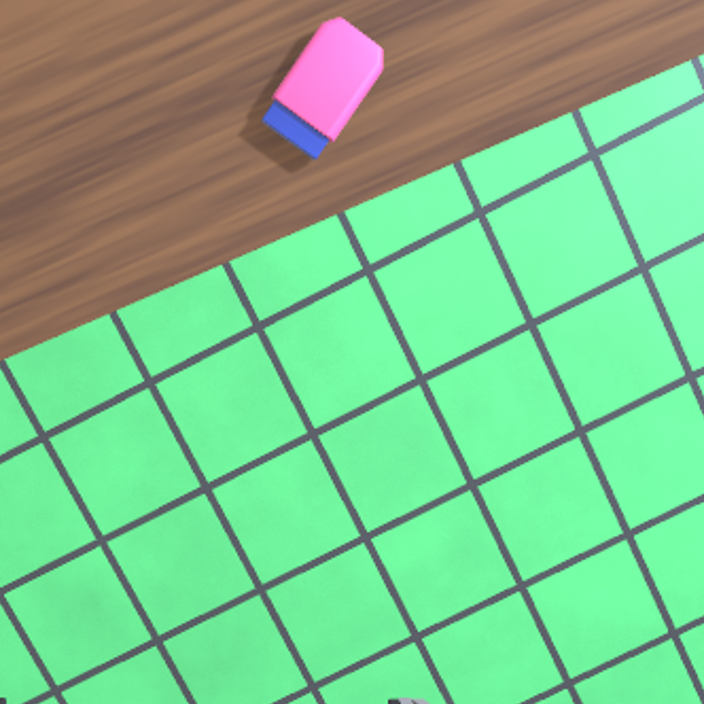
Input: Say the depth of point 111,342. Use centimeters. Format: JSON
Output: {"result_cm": 37.2}
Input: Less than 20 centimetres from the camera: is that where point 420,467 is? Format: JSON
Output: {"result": false}
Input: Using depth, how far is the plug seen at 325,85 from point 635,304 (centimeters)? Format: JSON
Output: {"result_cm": 16.5}
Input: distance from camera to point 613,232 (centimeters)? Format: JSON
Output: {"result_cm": 39.4}
